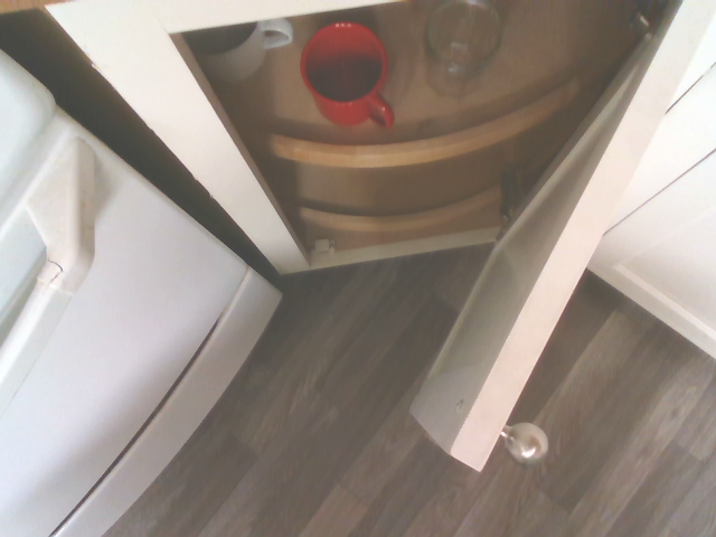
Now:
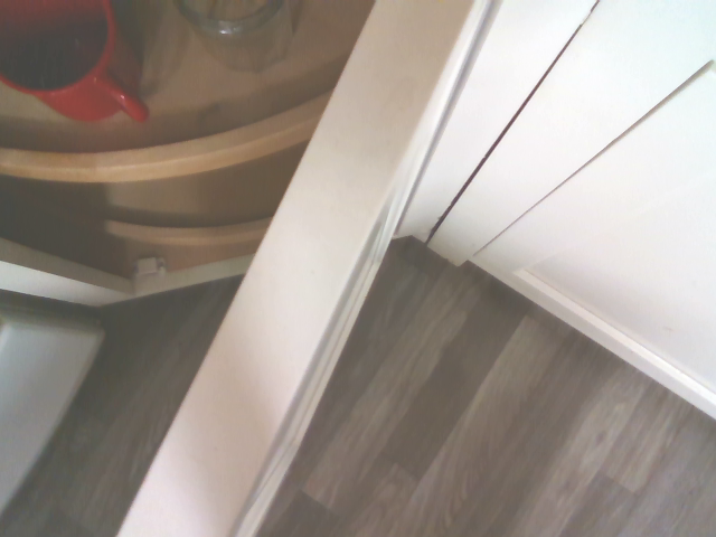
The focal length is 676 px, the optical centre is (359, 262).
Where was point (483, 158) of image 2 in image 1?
hidden
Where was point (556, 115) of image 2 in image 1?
[675, 132]
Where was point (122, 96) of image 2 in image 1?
[383, 108]
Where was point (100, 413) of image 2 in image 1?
[269, 361]
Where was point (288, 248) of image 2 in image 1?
[617, 148]
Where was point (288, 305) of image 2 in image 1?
[617, 169]
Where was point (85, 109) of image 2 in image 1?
[352, 117]
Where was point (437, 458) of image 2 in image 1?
[537, 419]
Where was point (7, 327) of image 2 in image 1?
[249, 271]
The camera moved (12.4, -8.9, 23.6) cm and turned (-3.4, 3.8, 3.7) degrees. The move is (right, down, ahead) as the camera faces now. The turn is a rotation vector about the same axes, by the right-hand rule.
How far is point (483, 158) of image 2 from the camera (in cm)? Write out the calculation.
In image 1: hidden, so can't triangulate
Depth by eye: about 56.3 cm
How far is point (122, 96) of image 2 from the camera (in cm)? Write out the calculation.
In image 1: (383, 108)
Lens distortion: small
Without the rotation = (383, 108) rotated by (3.4, -3.8, -3.7) degrees = (327, 65)
Parallax in x = 327 - 122 = 205 px
Pixels from centre = 327 - 359 = -32 px
Depth = (focal length * move right - pixels from centre * move ahead) / parallax = (676 * 12.4 - (-32) * 23.6) / 205 = (8382.4 - (-755.2)) / 205 = 9137.6 / 205 = 44.6 cm
